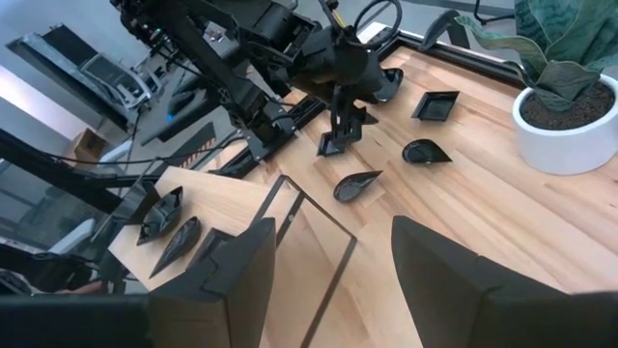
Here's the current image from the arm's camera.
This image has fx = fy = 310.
<question>How far is the potted plant near 565,40 from the end of the gripper fingers in cm? No need to be exact.</question>
<answer>30 cm</answer>
